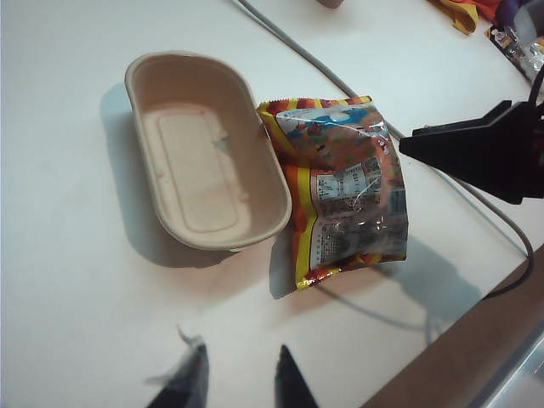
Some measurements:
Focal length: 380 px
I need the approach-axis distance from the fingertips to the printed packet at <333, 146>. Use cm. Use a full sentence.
For the fingertips to be even with the printed packet at <333, 146>, the arm must advance 25.8 cm.

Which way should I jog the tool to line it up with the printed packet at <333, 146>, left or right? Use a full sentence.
To bring the tool in line with the printed packet at <333, 146>, nudge it right.

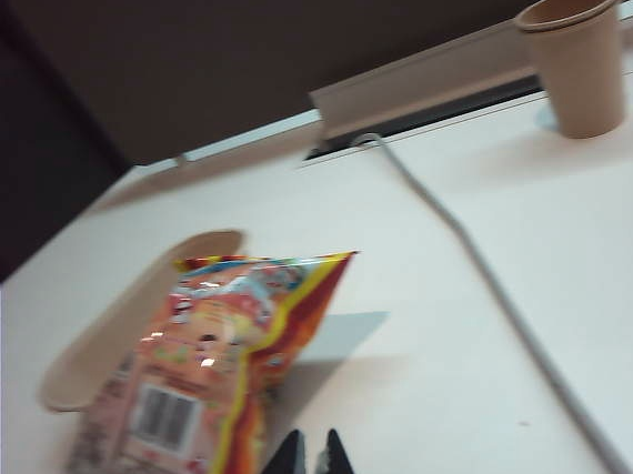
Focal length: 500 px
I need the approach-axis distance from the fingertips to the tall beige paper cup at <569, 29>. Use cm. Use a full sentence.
For the fingertips to be even with the tall beige paper cup at <569, 29>, the arm must advance 32.6 cm.

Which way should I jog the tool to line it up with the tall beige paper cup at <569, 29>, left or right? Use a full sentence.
To bring the tool in line with the tall beige paper cup at <569, 29>, nudge it right.

